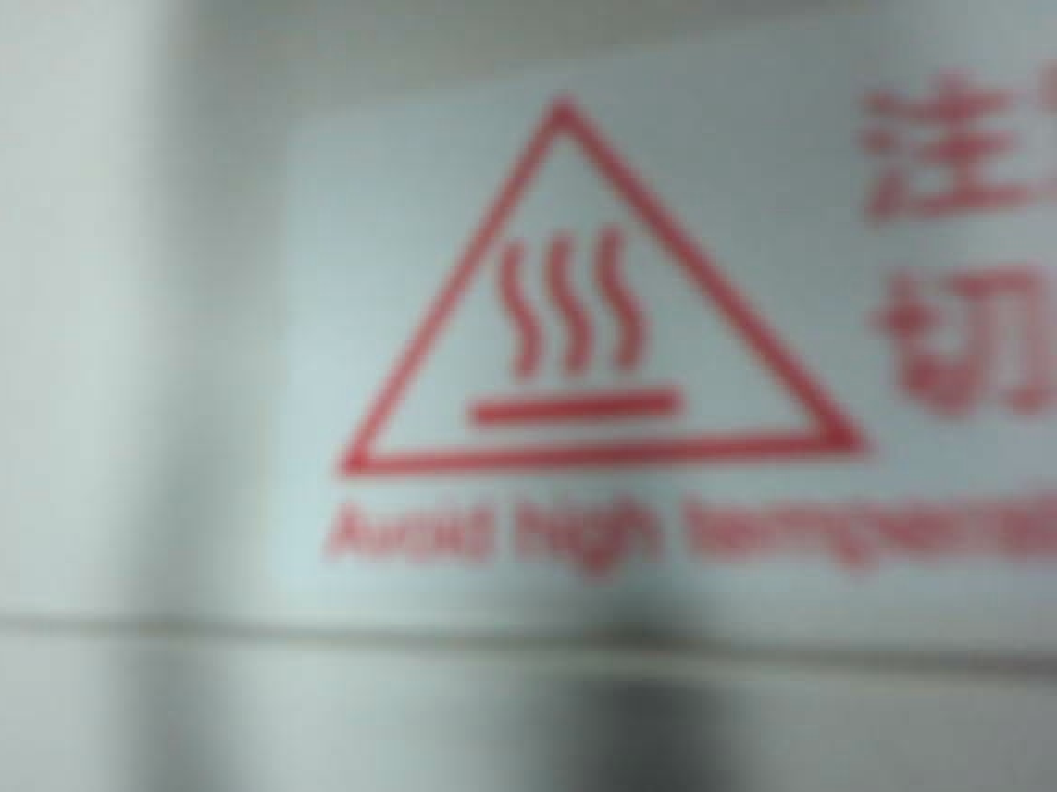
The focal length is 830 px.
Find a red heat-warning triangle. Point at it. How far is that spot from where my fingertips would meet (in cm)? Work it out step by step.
Where the fingertips would meet: pixel (486, 642), depth ≈ 12.3 cm
Red heat-warning triangle: pixel (832, 433), depth ≈ 4.0 cm
Forward = object depth − fingertip depth = 4.0 − 12.3 = -8.3 cm
Right of the fingertips ≈ 1.6 cm
Down from the fingertips ≈ -3.0 cm
Distance = √(forward² + right² + down²) = √((-8.3)² + 1.6² + (-3.0)²) = 9.0 cm
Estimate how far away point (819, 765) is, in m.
0.038
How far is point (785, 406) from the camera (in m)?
0.041
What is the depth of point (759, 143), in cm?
4.3
